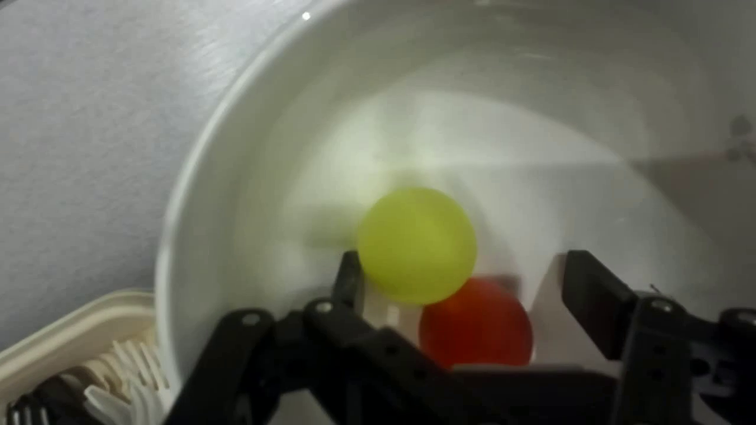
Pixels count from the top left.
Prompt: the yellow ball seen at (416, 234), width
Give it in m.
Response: That'd be about 0.040 m.

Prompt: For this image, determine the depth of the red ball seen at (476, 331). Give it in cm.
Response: Its depth is about 14.4 cm.

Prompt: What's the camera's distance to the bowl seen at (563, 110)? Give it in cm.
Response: 14.8 cm from the camera.

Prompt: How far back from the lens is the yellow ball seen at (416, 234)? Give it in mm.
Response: 141 mm or so.

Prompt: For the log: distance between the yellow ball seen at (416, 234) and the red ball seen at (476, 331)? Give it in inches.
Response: That's roughly 1.5 in.

